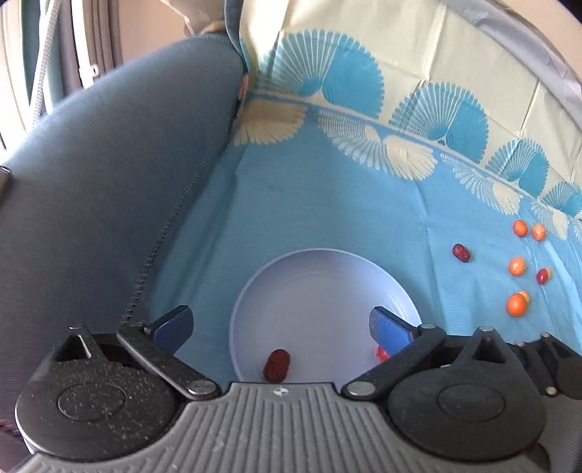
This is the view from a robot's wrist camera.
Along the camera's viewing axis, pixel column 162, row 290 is 10 in out.
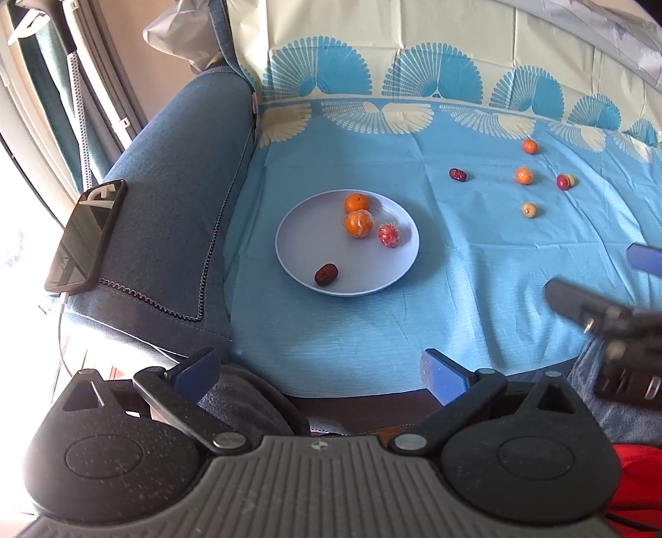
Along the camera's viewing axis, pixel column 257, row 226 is 19 in out.
